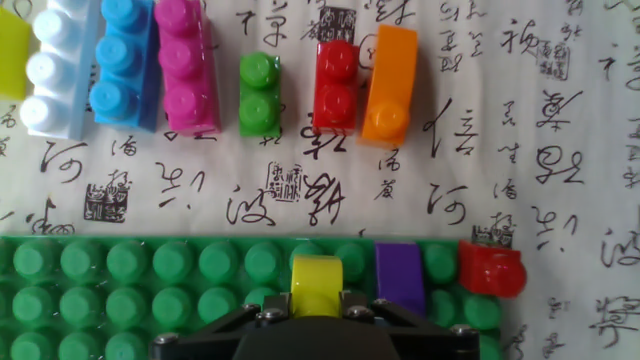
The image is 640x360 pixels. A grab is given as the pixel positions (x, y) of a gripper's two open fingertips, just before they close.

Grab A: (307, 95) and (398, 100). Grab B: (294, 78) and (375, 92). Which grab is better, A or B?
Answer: B

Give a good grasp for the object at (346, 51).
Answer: [[304, 89], [363, 86]]

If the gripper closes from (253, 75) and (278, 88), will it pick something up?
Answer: No

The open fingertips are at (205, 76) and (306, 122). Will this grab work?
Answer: No

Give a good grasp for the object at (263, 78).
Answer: [[256, 47], [263, 154]]

